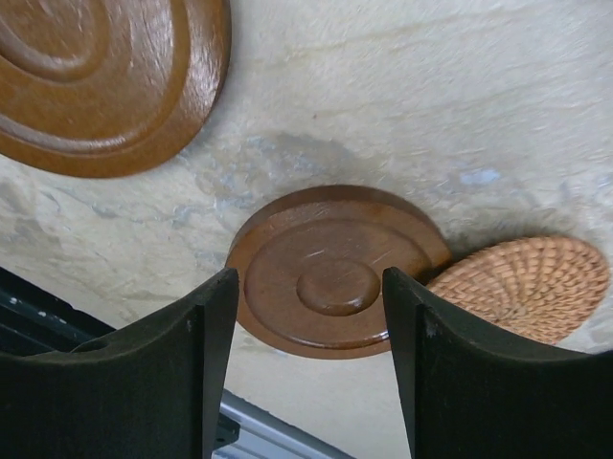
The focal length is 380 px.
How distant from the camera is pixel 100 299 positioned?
201 millimetres

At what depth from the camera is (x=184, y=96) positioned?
0.401 feet

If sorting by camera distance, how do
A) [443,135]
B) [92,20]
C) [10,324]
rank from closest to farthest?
[92,20] → [443,135] → [10,324]

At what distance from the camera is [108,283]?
0.633 ft

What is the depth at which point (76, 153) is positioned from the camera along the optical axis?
134mm

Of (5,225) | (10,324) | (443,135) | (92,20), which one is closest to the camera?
(92,20)

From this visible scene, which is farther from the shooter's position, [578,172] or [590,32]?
[578,172]

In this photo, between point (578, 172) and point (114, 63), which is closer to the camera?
point (114, 63)

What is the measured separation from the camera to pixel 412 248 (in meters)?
0.164

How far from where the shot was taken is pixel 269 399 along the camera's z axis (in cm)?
26.9

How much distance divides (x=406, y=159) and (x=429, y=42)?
0.138 ft

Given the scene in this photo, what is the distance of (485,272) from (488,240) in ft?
0.060

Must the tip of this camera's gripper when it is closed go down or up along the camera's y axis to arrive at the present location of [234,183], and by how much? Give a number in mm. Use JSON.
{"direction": "up", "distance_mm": 37}

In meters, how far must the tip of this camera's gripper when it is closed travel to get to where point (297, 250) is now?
0.020

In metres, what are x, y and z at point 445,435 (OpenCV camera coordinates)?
(0.028, 0.043, 0.080)

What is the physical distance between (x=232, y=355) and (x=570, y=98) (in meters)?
0.214

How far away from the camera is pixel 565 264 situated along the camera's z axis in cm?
16.7

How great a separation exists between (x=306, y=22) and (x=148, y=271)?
136 millimetres

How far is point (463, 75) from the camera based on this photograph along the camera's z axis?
12.7 cm

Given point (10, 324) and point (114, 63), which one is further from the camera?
point (10, 324)

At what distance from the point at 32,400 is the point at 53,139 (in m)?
0.117

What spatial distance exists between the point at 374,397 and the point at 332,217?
0.170m

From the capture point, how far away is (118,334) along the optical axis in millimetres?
85

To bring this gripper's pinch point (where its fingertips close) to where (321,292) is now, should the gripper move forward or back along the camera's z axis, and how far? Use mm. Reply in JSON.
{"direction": "forward", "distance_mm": 36}

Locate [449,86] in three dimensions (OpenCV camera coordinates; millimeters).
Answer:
(47, -51, 129)

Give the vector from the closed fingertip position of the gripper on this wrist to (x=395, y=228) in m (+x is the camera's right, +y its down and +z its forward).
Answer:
(0.036, -0.019, 0.008)

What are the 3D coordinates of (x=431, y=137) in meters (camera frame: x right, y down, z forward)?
(0.045, -0.037, 0.141)
